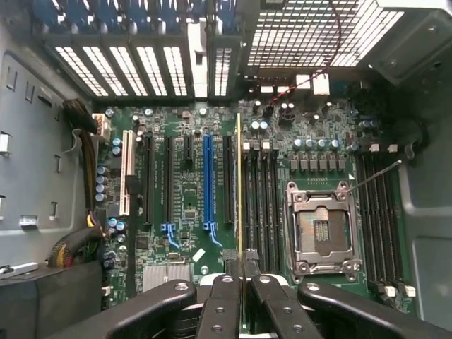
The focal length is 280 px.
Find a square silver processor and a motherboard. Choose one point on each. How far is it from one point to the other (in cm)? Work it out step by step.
Square silver processor: pixel (322, 246), depth ≈ 28.2 cm
Motherboard: pixel (171, 179), depth ≈ 28.3 cm
Gap across the image ≈ 16.7 cm
Depth gap = 28.3 − 28.2 = 0.1 cm
Total distance = √(gap across the image² + depth gap²) = √(16.7² + 0.1²) = 16.7 cm
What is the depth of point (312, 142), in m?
0.296
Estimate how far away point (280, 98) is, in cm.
31.1
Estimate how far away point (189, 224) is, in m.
0.282
